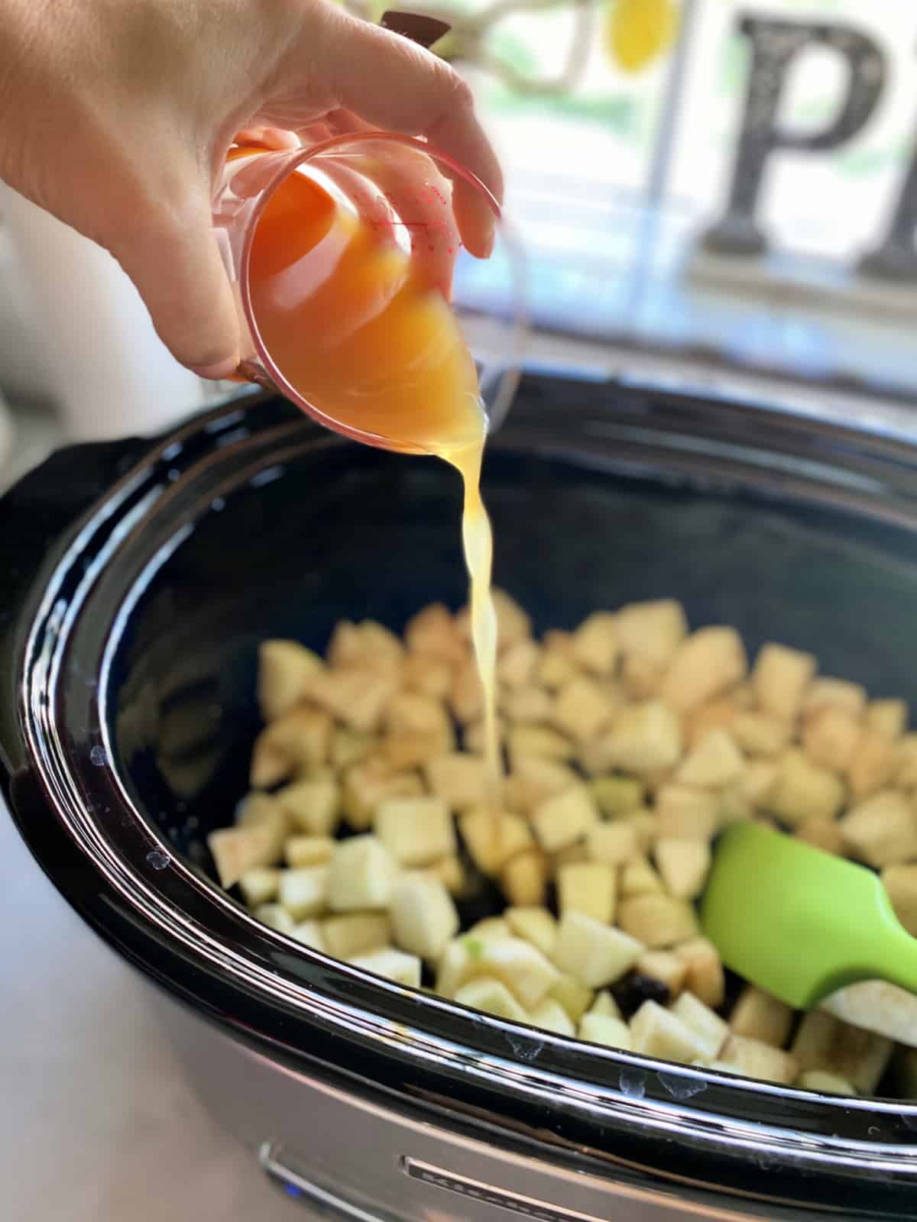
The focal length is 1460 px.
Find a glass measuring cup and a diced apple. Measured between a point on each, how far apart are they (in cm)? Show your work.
Glass measuring cup: pixel (393, 246), depth ~ 35.6 cm
Diced apple: pixel (497, 967), depth ~ 39.1 cm
Offset in the image plane ~ 18.6 cm
Depth offset = 39.1 - 35.6 = 3.5 cm
Straight-line distance = sqrt(offset in the image plane**2 + depth offset**2) = sqrt(18.6**2 + 3.5**2) = 18.9 cm
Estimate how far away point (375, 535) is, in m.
0.476
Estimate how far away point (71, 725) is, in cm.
35.4
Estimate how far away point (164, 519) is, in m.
0.415
